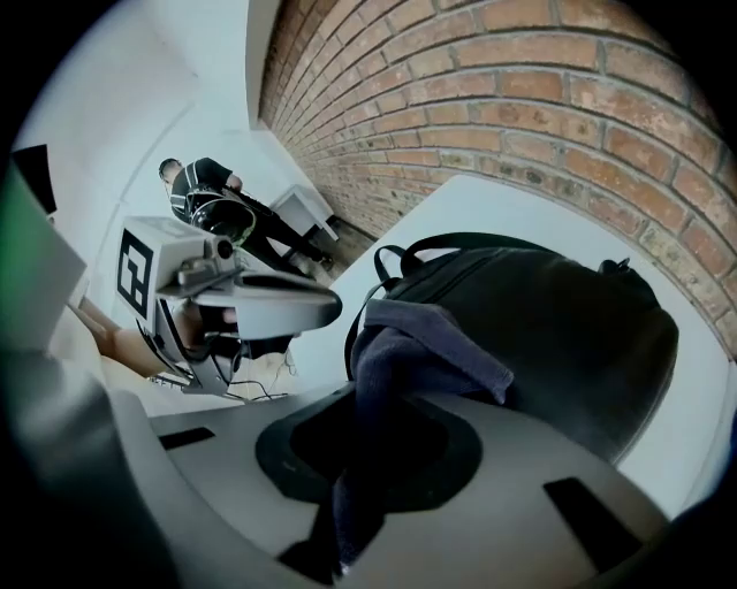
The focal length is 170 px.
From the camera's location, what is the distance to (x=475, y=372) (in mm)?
89

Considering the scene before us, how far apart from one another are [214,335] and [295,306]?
7.2cm

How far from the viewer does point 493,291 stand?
14.3 centimetres

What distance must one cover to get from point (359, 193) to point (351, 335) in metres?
1.031

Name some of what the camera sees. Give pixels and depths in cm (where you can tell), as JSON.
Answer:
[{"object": "dark blue-grey fabric cloth", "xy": [419, 346], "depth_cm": 9.7}, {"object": "black leather-look backpack", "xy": [554, 334]}]

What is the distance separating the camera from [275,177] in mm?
1539

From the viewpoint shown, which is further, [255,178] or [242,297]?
[255,178]

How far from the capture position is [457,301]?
0.163 m

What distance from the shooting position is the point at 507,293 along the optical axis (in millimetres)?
132

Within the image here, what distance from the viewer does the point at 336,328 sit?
1.046 ft

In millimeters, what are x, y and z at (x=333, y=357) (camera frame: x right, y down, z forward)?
(-66, 109, 292)

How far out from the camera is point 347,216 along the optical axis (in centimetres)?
169.7

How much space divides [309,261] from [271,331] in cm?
201.3

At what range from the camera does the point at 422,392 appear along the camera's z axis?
0.277 feet

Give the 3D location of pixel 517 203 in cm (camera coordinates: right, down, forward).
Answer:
(29.9, -18.8, 26.6)

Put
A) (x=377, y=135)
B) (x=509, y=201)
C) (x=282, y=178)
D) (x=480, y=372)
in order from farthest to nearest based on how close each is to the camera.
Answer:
(x=282, y=178) > (x=377, y=135) > (x=509, y=201) > (x=480, y=372)

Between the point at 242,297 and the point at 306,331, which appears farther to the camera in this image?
the point at 306,331

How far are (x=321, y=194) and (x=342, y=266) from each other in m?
0.938
